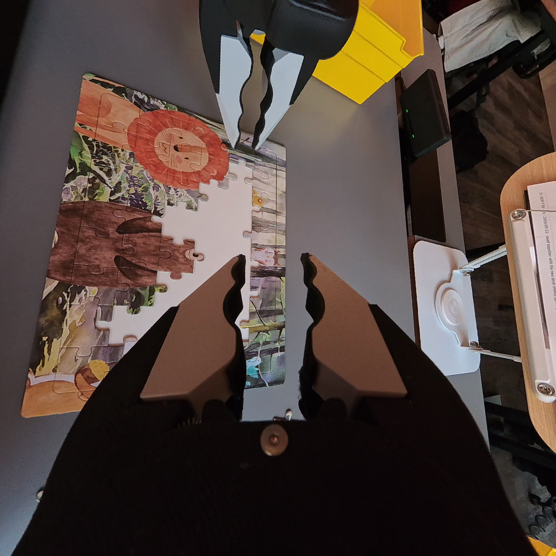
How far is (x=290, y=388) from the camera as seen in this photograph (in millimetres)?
266

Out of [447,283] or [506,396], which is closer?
[447,283]

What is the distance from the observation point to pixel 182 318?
88 mm

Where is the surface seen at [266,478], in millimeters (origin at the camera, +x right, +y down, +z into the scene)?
(-2, 38, 45)

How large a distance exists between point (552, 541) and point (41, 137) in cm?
341.5

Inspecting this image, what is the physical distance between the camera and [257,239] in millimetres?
276

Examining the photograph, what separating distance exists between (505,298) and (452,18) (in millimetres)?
2312

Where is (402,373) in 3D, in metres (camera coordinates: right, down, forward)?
(0.036, 0.028, 0.068)

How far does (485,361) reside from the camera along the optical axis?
1745 mm

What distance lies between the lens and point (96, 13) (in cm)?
23.5

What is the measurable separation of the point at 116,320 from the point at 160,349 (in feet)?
0.542

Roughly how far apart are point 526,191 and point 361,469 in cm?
39.6

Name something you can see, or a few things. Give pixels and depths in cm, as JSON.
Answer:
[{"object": "jigsaw puzzle", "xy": [126, 228], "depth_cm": 21.8}, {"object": "grey table", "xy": [337, 210], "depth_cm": 33.9}, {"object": "brown bear", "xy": [120, 249], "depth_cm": 21.3}, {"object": "yellow bin", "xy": [379, 51], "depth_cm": 31.3}]

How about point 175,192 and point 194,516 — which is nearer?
point 194,516

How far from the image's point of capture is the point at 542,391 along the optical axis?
0.786 feet

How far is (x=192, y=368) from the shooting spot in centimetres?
6.9

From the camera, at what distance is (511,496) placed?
5.214ft

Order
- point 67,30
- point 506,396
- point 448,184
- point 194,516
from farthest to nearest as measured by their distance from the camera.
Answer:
point 506,396 → point 448,184 → point 67,30 → point 194,516
